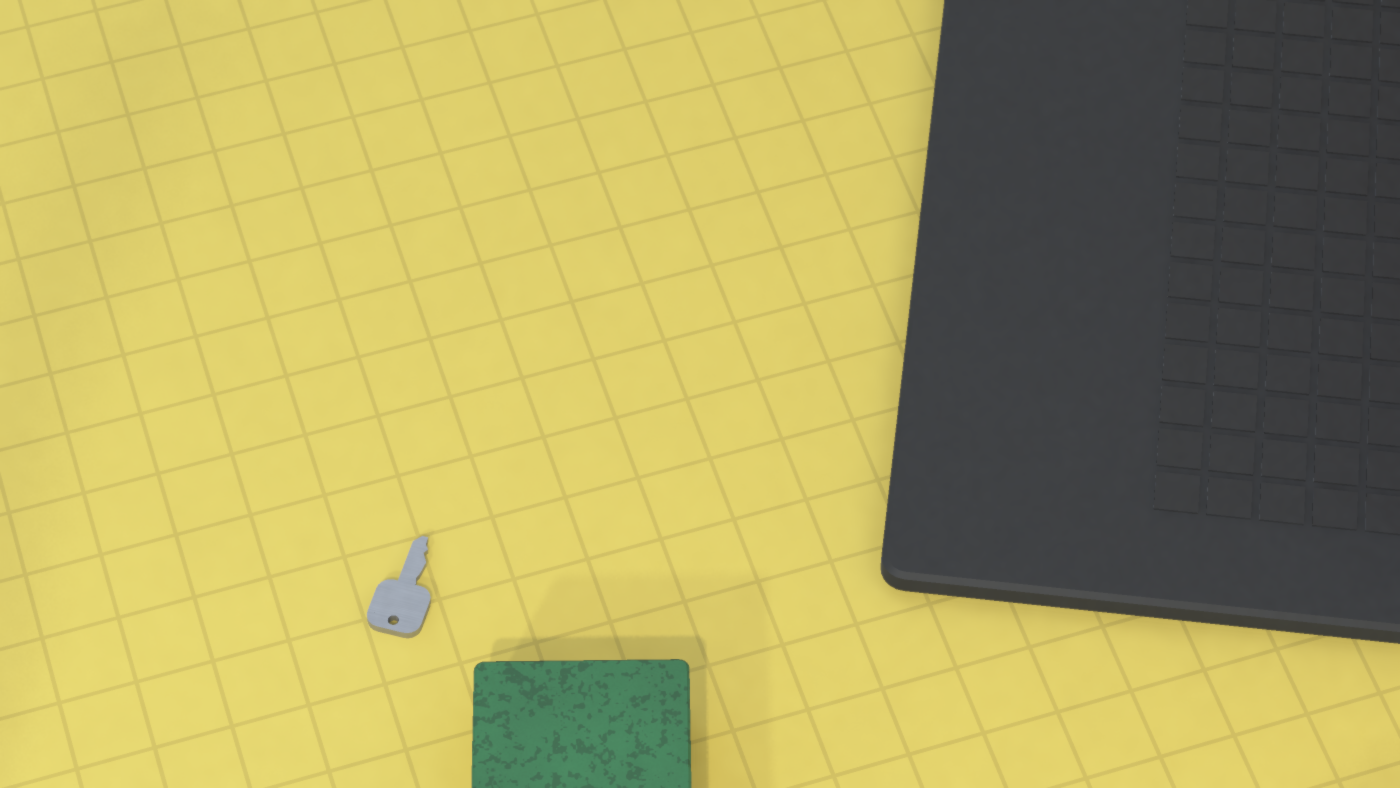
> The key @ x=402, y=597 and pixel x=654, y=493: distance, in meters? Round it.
0.1 meters.
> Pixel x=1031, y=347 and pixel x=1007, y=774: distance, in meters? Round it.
0.2 meters.
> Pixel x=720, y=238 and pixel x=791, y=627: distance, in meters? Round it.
0.2 meters.
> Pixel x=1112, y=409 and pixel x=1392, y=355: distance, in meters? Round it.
0.1 meters.
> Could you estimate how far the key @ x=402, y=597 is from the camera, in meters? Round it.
1.4 meters.
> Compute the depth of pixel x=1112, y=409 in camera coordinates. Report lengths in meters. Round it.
1.4 meters.
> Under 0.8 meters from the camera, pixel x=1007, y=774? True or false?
False.
